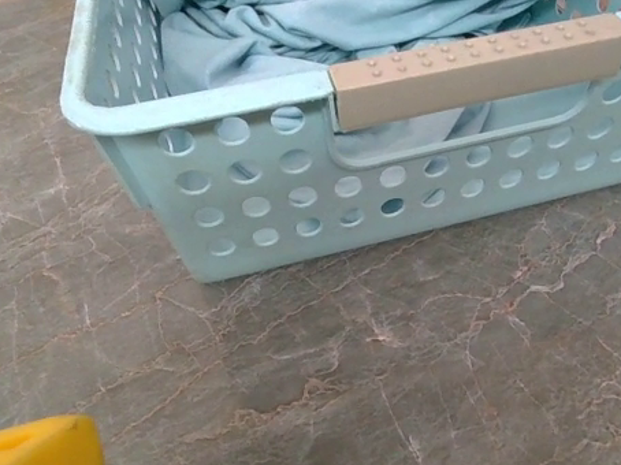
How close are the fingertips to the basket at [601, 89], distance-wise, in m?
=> My estimate: 0.125 metres.
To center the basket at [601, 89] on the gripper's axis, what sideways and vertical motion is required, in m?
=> Move the gripper 0.070 metres to the right and 0.043 metres up.
